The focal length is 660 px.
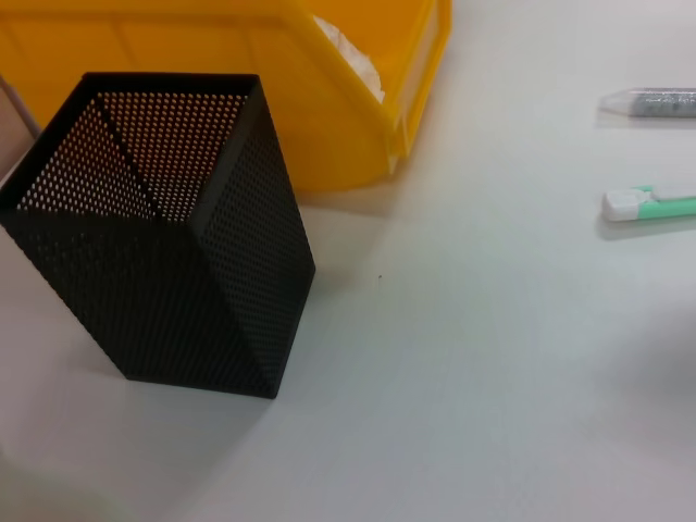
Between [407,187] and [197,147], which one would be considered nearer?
[197,147]

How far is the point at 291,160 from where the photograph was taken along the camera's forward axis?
0.33 m

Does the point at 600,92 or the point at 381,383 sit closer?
the point at 381,383

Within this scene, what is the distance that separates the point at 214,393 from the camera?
282 millimetres

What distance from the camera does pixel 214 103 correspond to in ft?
0.81

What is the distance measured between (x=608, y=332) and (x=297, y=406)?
131mm

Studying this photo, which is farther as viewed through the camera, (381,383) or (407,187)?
(407,187)

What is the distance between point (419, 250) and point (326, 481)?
117mm

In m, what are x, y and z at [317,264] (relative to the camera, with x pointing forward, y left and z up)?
(0.319, 0.011, -0.001)

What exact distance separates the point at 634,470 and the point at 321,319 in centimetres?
13.7

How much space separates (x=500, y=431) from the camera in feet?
0.83

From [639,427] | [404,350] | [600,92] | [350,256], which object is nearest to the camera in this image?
[639,427]

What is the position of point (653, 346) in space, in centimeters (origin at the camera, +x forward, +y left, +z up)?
(26.5, -12.4, -3.3)

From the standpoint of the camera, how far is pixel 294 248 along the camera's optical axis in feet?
0.93

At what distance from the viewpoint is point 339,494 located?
24.6 cm

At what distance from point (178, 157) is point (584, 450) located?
0.637 ft

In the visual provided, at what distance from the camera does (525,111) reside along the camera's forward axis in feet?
1.20

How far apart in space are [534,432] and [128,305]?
0.16 metres

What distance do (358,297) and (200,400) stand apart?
8.2 cm

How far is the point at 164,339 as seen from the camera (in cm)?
25.4

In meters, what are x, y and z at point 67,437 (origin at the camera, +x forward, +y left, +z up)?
(0.279, 0.114, -0.073)

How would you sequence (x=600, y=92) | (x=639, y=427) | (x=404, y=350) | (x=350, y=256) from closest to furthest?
1. (x=639, y=427)
2. (x=404, y=350)
3. (x=350, y=256)
4. (x=600, y=92)

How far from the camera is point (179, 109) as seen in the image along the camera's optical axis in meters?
0.26
